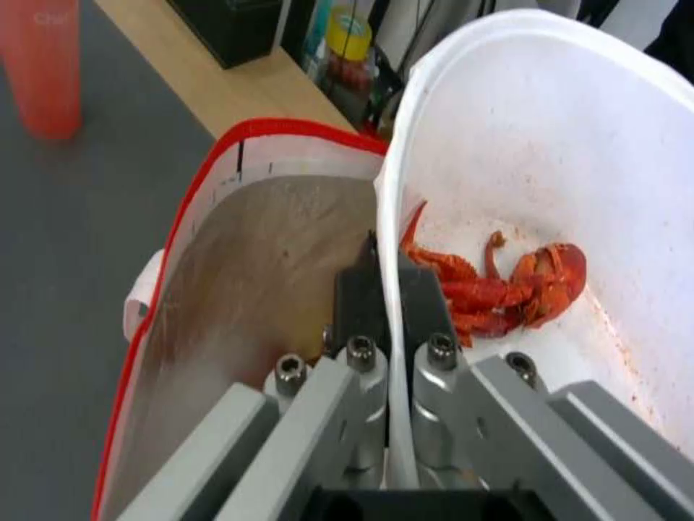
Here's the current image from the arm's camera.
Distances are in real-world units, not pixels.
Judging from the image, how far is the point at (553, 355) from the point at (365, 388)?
Roughly 15.7 centimeters.
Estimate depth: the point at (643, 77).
Somewhere near 16.0 centimeters.
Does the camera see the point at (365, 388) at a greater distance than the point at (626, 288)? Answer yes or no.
No
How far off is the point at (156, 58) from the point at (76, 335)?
It comes to 36.2 centimeters.
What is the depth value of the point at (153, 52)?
About 55.5 centimeters.
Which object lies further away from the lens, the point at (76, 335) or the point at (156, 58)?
Probably the point at (156, 58).
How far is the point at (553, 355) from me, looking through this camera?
About 19.7 centimeters from the camera.
